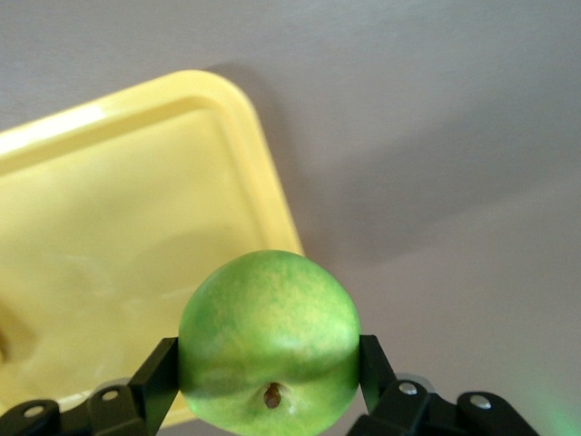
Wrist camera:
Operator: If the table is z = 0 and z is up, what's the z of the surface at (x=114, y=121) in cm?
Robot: Approx. 2.9 cm
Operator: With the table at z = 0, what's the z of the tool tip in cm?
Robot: Approx. 12.1 cm
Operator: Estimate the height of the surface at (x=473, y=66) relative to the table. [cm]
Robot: Approx. 0.0 cm
